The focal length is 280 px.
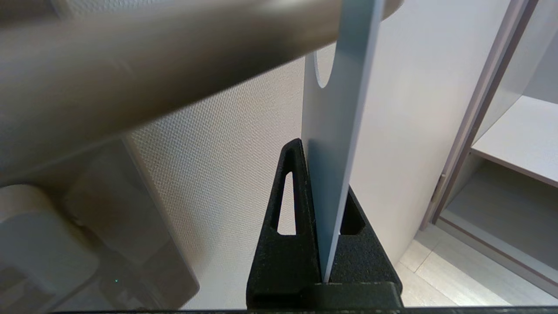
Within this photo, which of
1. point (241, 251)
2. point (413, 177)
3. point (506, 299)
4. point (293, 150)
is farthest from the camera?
point (506, 299)

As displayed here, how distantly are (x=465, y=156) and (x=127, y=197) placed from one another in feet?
3.240

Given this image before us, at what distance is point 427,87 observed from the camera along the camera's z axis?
45.2 centimetres

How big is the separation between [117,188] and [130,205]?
0.015 m

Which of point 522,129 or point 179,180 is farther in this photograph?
point 522,129

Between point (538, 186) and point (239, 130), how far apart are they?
141.3 cm

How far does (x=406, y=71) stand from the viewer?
371 millimetres

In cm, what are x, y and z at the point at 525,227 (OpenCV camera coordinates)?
(88.3, 23.8, 101.5)

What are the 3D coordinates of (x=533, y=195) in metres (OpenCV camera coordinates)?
(0.997, 0.133, 1.110)

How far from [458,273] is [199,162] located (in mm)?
1109

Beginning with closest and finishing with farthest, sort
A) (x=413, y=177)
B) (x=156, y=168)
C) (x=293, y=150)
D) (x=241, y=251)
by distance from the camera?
(x=293, y=150)
(x=156, y=168)
(x=241, y=251)
(x=413, y=177)

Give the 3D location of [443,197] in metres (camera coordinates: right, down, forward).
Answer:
(0.581, 0.128, 1.008)

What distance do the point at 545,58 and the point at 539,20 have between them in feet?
1.283

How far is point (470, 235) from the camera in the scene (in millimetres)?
1018

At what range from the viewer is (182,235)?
20.2cm

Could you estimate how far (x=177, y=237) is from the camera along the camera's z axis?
19.8 cm

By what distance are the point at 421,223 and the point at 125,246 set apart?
111.7 cm

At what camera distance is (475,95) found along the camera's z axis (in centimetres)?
73.4

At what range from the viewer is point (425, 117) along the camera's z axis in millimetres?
513

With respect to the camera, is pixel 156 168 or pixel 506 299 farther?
pixel 506 299

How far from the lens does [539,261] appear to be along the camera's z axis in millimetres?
925

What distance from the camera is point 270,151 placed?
234mm
